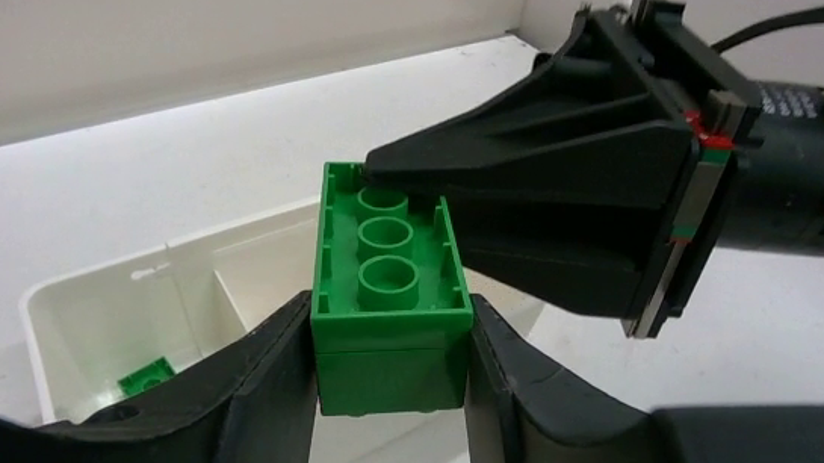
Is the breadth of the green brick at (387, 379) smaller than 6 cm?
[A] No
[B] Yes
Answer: [B]
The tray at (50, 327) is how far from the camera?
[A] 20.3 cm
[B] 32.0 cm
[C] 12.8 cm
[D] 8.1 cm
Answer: [B]
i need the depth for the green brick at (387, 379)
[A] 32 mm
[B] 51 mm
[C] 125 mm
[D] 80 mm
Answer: [C]
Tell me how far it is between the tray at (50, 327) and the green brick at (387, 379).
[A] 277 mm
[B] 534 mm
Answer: [A]
